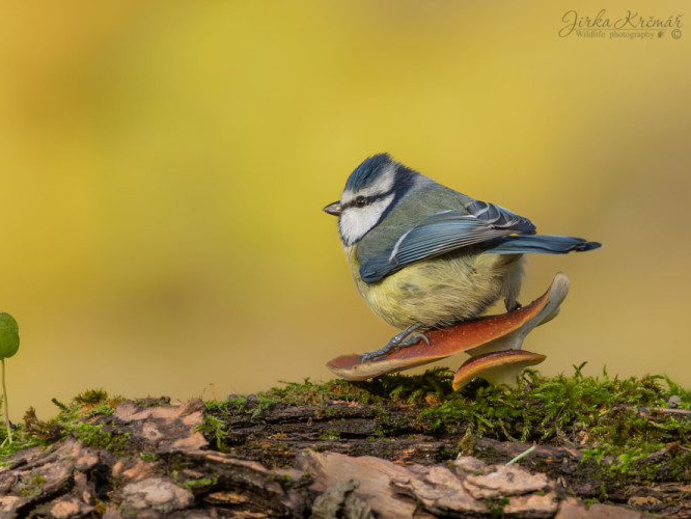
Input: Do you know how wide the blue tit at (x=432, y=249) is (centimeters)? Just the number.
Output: 6.2
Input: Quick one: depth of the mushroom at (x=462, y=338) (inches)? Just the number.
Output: 13.6
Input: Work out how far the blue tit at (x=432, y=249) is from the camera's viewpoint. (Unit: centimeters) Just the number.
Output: 35.6
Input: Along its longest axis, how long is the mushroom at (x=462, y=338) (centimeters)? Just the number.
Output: 8.7
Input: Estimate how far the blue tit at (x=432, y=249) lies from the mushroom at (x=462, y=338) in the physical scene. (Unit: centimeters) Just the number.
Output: 3.5
